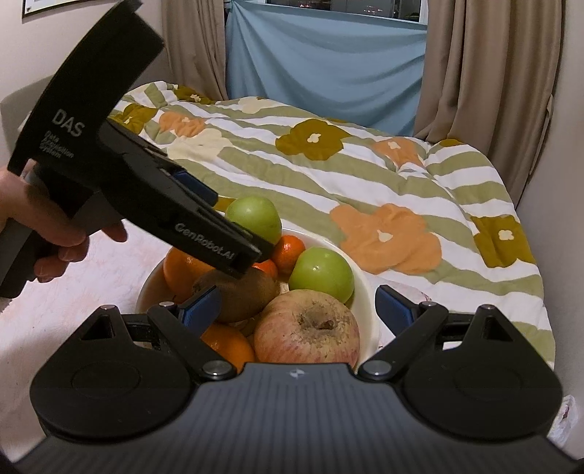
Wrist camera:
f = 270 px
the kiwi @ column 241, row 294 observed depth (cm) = 17.5
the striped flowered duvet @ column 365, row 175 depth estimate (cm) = 72.6
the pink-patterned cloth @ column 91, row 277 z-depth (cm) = 24.2
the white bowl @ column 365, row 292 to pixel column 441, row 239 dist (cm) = 44.4
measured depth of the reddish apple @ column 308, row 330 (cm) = 15.4
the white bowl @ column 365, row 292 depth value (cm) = 22.1
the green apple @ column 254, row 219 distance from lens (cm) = 23.1
